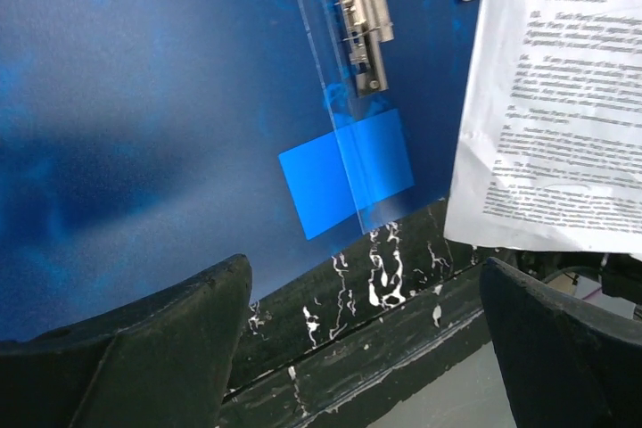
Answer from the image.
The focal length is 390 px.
To be in line with the paper @ <604, 167>, the fingertips should slide 5.7 in right.
